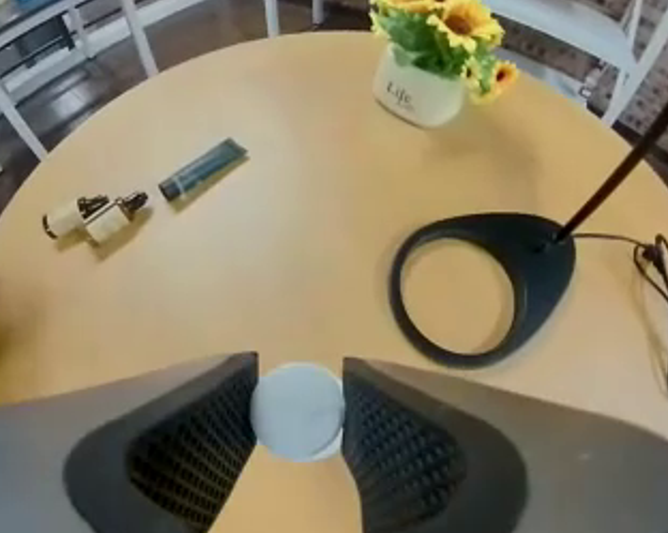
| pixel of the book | Not in the image |
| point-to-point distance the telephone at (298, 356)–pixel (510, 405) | No telephone in view |
| pixel of the bottle | (296, 409) |
| dist pixel (50, 371) to pixel (604, 227) | 63 cm |
